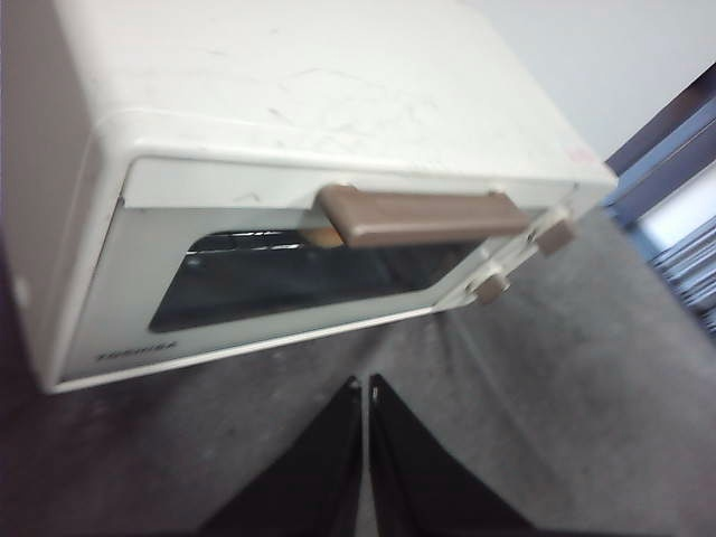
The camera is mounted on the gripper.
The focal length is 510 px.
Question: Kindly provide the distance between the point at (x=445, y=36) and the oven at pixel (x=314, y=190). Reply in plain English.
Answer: The straight-line distance between the point at (x=445, y=36) and the oven at pixel (x=314, y=190) is 22.0 centimetres.

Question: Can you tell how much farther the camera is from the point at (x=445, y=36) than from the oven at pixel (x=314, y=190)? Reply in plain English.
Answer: The front-to-back separation from the oven at pixel (x=314, y=190) back to the point at (x=445, y=36) is 15.6 centimetres.

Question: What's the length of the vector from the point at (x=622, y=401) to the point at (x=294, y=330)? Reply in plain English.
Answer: A straight line from the point at (x=622, y=401) to the point at (x=294, y=330) would be 44.5 centimetres long.

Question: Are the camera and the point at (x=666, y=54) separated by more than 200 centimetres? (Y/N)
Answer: N.

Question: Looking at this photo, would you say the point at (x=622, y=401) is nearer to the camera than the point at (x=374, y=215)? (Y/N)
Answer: N.

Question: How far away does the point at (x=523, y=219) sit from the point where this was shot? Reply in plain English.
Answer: The camera sees the point at (x=523, y=219) at a depth of 28.5 centimetres.

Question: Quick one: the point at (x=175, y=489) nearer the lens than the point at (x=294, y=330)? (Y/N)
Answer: Y.

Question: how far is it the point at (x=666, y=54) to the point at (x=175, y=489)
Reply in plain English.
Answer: Straight-line distance, the point at (x=666, y=54) to the point at (x=175, y=489): 132.9 centimetres.

